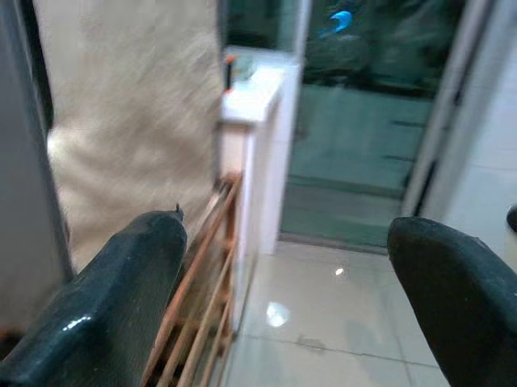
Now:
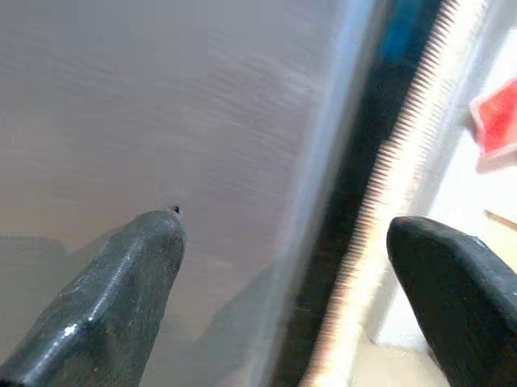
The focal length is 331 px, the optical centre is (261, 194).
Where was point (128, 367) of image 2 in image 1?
on the gripper
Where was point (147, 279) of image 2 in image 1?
on the gripper
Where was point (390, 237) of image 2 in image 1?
on the gripper
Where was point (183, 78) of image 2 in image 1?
out of view
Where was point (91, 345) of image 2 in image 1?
on the gripper
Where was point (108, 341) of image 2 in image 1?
on the gripper
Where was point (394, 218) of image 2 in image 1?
on the gripper
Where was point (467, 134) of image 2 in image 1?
out of view
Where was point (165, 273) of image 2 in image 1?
on the gripper
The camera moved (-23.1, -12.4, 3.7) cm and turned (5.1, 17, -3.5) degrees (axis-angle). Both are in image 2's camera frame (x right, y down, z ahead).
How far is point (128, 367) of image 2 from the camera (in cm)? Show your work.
Same point in image 1: it moves with the camera, so can't triangulate
Estimated depth ≈ 6.5 cm
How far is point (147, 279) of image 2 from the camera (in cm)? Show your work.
Same point in image 1: it moves with the camera, so can't triangulate
Estimated depth ≈ 7.2 cm
